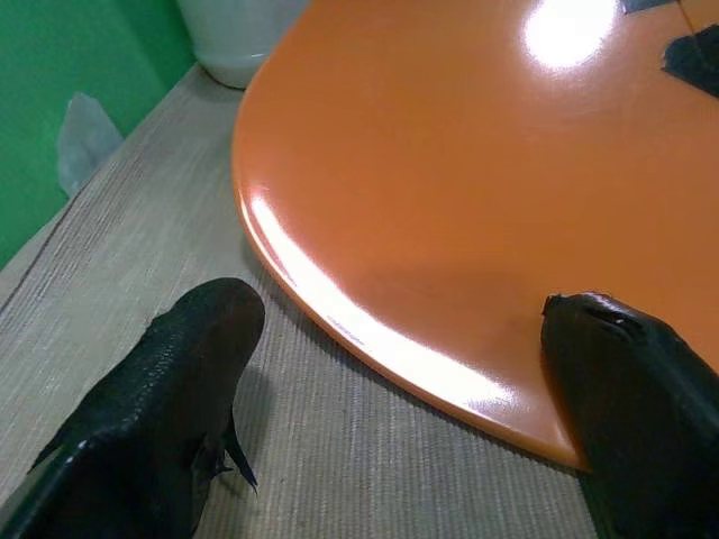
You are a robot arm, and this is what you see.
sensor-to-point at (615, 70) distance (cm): 13.9
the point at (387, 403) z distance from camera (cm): 10.7
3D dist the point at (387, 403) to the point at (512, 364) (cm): 3.0
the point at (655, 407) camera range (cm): 6.7
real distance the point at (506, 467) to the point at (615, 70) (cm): 12.1
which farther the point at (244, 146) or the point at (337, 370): point at (244, 146)
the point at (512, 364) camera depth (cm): 10.1
